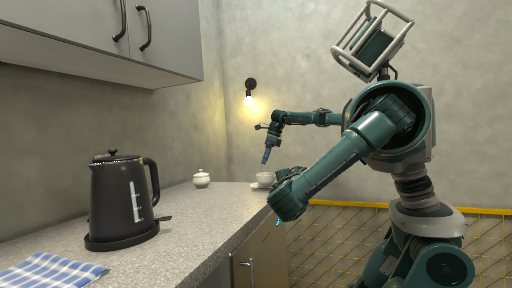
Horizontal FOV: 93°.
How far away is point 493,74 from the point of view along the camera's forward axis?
1.291 meters

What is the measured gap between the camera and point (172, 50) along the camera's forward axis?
0.924m

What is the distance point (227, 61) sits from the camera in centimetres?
186.2

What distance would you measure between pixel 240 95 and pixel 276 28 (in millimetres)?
530

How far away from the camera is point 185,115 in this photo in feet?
4.769

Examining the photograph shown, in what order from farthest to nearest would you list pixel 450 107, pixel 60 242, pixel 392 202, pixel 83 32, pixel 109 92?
1. pixel 450 107
2. pixel 109 92
3. pixel 392 202
4. pixel 60 242
5. pixel 83 32

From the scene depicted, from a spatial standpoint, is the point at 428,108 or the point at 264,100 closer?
the point at 428,108

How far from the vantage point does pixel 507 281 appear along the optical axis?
52.28 inches

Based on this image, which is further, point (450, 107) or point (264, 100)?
point (264, 100)

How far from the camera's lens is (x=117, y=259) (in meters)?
0.543

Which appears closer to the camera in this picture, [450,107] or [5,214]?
[5,214]

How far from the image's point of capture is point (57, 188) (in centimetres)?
81.5

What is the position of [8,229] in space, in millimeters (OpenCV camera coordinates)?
(-707, 244, 697)

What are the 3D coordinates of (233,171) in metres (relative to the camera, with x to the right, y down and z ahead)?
(-0.176, 0.215, 1.908)

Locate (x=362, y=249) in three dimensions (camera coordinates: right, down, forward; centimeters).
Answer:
(69.6, 68.9, 159.3)

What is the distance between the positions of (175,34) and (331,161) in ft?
2.535

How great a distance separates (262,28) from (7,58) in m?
1.423

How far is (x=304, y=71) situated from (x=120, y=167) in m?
1.356

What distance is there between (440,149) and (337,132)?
0.571 metres

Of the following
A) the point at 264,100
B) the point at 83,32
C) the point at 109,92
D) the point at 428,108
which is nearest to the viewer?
the point at 428,108

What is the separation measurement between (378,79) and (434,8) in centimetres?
101.3

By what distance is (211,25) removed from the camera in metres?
1.771

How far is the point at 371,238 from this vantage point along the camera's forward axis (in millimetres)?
1569
